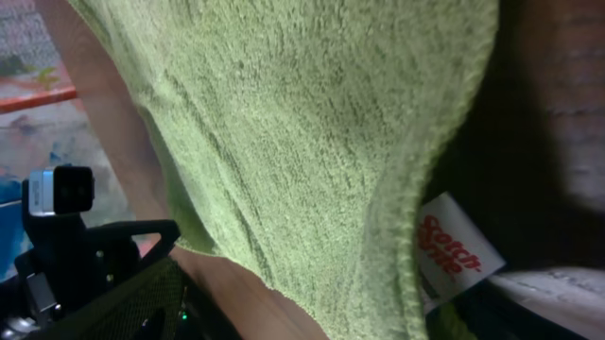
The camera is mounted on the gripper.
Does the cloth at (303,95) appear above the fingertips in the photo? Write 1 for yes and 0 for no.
1
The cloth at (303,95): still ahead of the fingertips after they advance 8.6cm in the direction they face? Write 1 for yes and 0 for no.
0
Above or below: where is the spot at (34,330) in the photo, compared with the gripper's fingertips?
below
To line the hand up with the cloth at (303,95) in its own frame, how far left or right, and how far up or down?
right: 0.1cm, then up: 5.0cm
